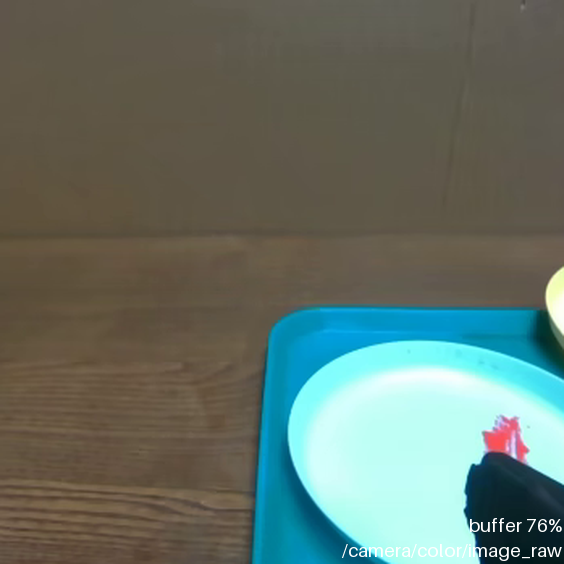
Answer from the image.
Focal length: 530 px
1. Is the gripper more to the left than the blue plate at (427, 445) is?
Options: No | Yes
Yes
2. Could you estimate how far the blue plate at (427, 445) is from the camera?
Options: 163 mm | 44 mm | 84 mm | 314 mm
314 mm
